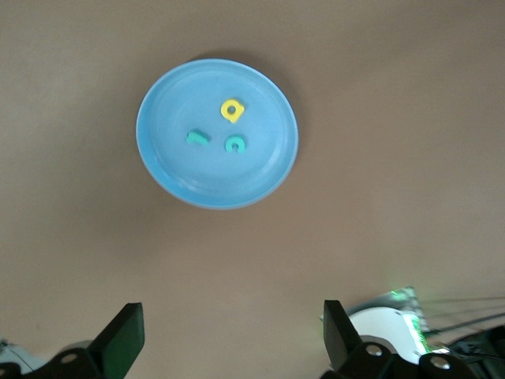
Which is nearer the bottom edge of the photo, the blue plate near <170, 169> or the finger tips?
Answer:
the finger tips
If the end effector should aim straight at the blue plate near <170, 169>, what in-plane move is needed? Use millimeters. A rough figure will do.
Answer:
103 millimetres left and 72 millimetres up
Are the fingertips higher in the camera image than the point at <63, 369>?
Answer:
yes
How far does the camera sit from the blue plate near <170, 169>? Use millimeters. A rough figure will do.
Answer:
405 millimetres
